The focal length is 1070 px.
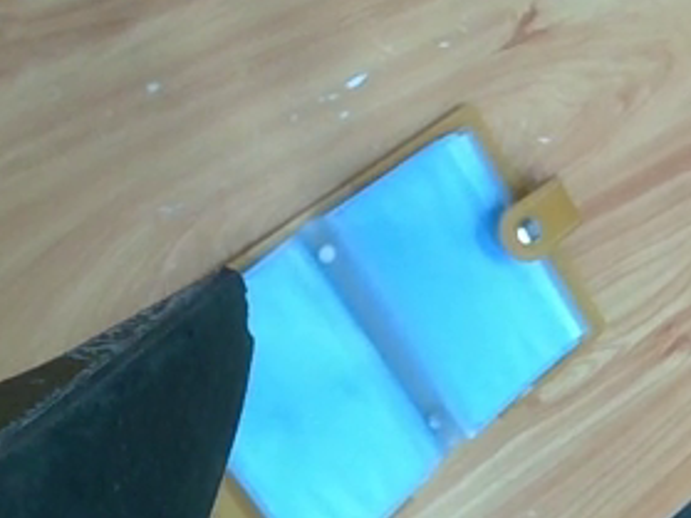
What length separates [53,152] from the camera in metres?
0.352

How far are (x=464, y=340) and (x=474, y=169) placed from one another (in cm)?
6.2

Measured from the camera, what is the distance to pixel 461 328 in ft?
1.266

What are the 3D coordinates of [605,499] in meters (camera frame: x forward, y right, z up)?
(0.416, 0.102, -0.094)

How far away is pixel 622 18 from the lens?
1.401ft

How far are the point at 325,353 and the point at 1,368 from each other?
0.318ft

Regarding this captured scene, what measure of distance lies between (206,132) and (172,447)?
251mm

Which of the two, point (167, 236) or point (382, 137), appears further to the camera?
point (382, 137)

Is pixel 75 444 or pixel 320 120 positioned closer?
pixel 75 444

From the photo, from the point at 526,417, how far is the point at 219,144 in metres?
0.151

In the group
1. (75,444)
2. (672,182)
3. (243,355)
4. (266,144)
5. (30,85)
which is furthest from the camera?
(672,182)

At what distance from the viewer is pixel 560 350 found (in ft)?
1.310

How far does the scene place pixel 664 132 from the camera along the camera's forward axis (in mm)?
433

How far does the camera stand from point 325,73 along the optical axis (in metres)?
0.382

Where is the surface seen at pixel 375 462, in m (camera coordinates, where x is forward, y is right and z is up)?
(0.371, 0.012, -0.068)

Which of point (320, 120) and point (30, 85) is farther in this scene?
point (320, 120)

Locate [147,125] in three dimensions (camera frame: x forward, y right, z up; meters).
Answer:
(0.362, -0.062, 0.044)

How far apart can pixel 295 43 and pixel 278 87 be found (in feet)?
0.057

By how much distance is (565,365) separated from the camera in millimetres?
411

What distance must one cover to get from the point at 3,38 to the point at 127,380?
26.1 centimetres

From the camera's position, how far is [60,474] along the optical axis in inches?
3.95

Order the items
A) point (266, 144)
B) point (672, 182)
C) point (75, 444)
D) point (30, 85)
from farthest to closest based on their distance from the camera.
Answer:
1. point (672, 182)
2. point (266, 144)
3. point (30, 85)
4. point (75, 444)

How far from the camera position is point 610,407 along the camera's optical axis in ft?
1.373
